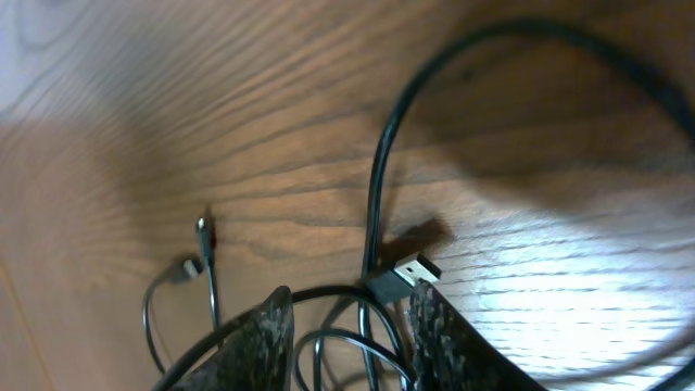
The range from the camera to the plug located at column 389, row 282 is 0.134 m.
Centering the tool tip on the plug located at column 389, row 282 calls for a sideways translation of 0.017 m to the right.
